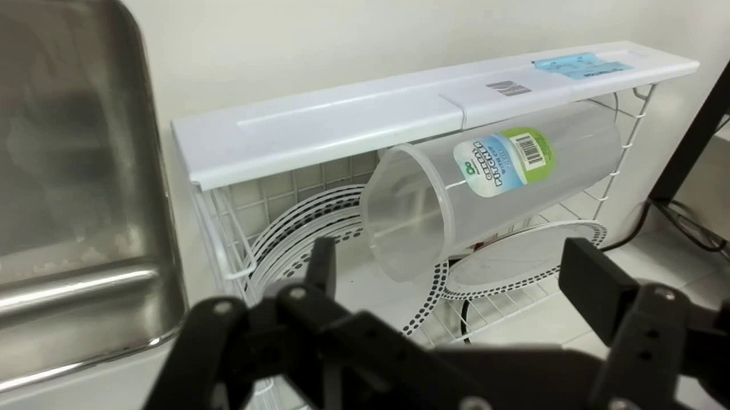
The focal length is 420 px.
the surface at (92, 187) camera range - 50.4 centimeters
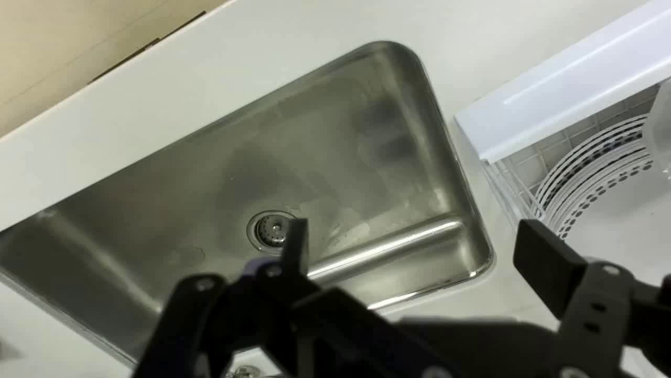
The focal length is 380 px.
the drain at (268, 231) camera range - 74.9 centimeters
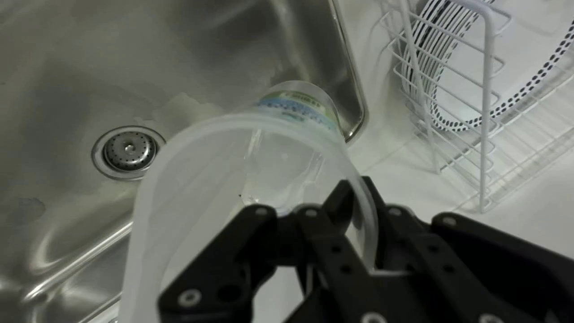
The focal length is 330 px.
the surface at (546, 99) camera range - 58.8 centimeters
